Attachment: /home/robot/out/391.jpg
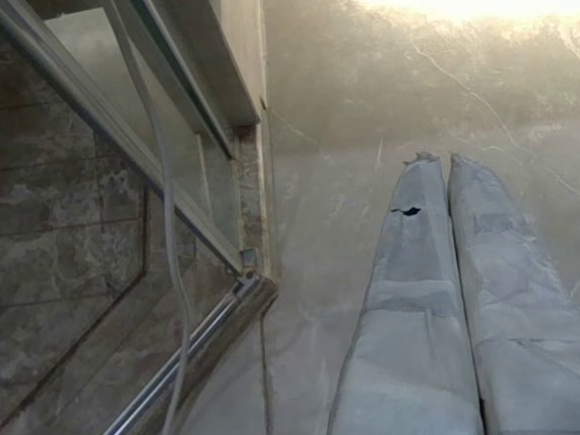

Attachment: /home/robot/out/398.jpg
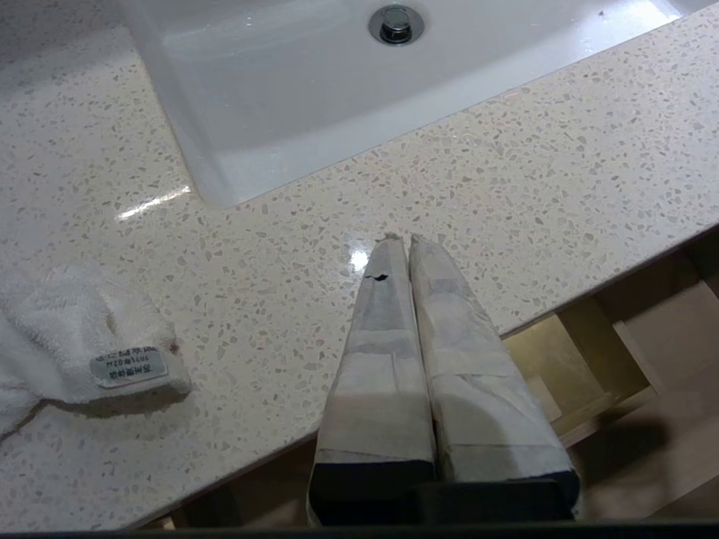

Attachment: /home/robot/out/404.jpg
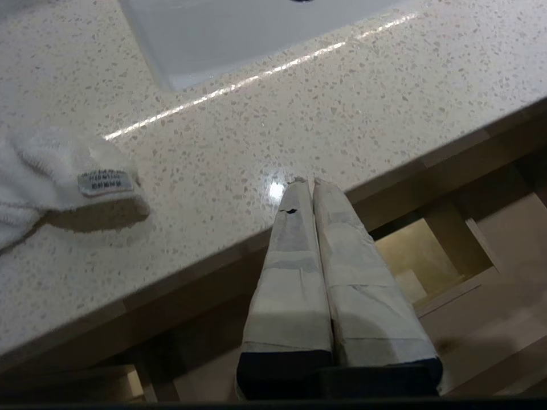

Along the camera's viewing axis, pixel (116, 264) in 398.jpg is 10.0 inches out.
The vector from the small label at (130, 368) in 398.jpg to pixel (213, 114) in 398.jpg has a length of 12.2 inches.
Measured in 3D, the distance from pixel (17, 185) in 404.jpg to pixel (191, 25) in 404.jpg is 13.4 inches.
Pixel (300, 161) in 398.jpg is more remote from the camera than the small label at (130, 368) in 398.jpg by 9.3 inches.
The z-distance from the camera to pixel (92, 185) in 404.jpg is 8.0 inches.
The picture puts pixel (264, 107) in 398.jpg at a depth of 17.9 inches.
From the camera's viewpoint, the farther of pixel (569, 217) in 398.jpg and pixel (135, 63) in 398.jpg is pixel (135, 63) in 398.jpg.
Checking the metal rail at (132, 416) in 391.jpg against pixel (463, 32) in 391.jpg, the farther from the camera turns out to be pixel (463, 32) in 391.jpg.
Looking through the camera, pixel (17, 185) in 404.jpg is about 8.9 inches away.
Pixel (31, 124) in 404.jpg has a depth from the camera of 10.6 inches.
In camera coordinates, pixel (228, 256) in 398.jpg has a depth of 10.0 inches.
